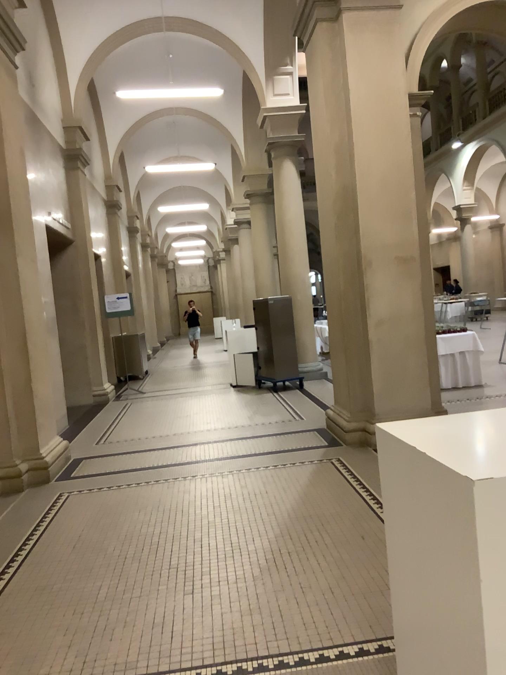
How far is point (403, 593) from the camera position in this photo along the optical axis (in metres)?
1.63

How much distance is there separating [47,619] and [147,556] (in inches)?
26.8

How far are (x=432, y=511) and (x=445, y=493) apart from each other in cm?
11

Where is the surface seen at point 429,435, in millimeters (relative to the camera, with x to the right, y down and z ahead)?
(475, 269, 1529)

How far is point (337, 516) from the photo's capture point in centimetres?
358

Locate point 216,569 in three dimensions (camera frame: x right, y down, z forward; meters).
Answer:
(-0.20, 1.24, 3.00)

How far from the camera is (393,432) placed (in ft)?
5.36

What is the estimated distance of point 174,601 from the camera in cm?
272

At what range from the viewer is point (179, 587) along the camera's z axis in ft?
9.32

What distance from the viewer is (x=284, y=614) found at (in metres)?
2.53

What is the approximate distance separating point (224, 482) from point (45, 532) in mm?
1350

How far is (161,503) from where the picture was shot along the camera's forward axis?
409 cm

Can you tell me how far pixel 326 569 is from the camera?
2.90m

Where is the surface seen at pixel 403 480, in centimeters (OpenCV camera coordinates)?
(41, 39, 154)

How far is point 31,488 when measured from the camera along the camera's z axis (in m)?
4.90
